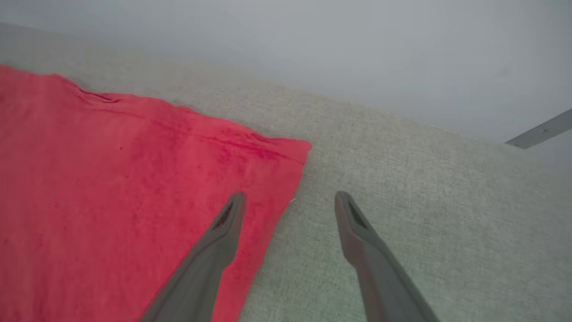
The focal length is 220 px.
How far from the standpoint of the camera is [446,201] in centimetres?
17.3

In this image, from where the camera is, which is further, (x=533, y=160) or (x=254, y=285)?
(x=533, y=160)

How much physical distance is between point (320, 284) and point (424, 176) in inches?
4.67

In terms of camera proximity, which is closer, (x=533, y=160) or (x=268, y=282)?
(x=268, y=282)

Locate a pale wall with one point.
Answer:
(313,45)

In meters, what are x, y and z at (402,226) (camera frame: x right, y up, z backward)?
(0.088, -0.050, -0.165)

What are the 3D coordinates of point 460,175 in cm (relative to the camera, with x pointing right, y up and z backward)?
(14.7, -1.3, -18.2)

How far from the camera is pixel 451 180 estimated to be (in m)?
0.180

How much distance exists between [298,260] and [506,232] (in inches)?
6.51

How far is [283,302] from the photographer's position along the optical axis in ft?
0.469

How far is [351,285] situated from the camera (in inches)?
5.82

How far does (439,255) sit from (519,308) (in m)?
0.068

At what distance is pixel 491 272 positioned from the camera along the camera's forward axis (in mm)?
155

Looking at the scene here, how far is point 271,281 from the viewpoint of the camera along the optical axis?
0.147 m

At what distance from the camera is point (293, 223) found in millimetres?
162

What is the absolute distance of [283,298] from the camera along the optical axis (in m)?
0.144

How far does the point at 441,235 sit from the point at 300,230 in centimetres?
10.6
